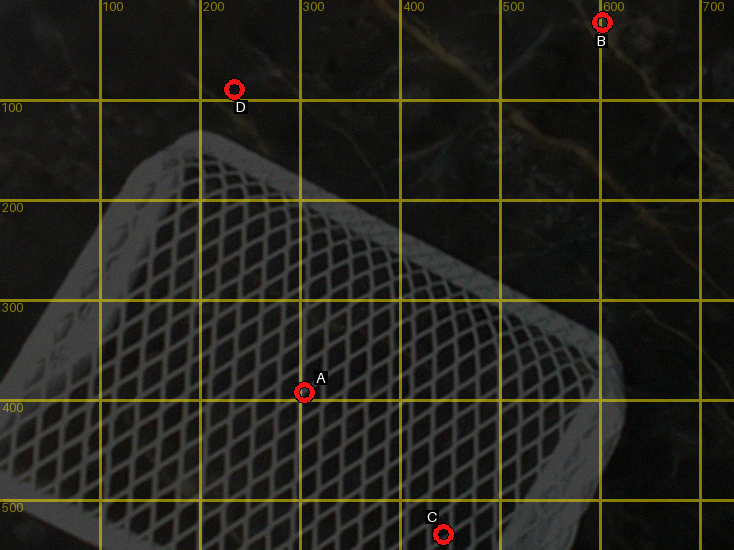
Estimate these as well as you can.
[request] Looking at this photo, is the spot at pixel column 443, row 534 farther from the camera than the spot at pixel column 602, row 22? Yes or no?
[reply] Yes
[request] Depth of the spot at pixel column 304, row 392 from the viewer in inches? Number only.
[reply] 10
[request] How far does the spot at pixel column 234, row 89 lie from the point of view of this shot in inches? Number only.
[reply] 9
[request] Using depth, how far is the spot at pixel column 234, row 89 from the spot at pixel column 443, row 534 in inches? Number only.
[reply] 5
